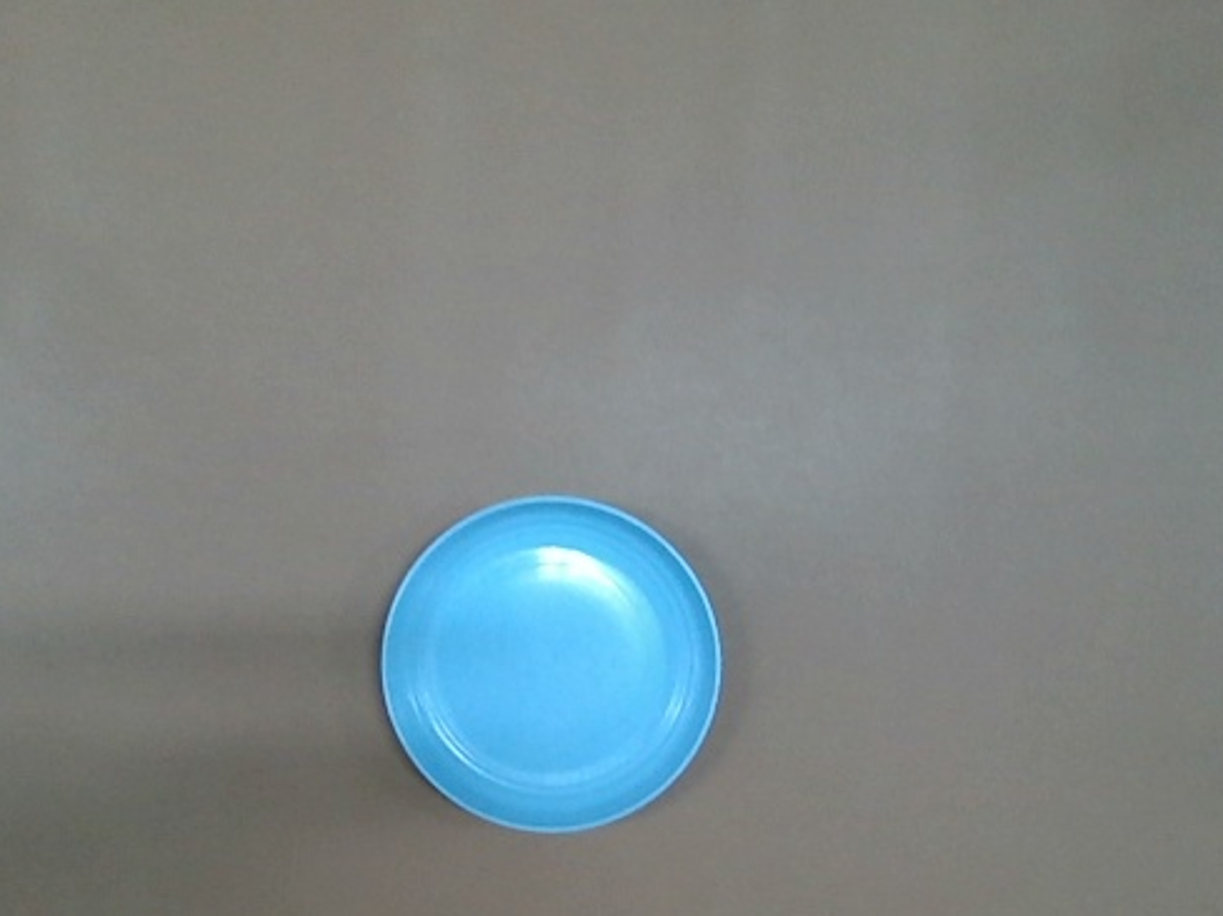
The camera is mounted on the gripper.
Question: Verify: width of the blue plate > 10 centimeters? Reply YES or NO.
Answer: YES

Question: From the camera, how far is the blue plate?
Answer: Estimated at 58.1 centimeters.

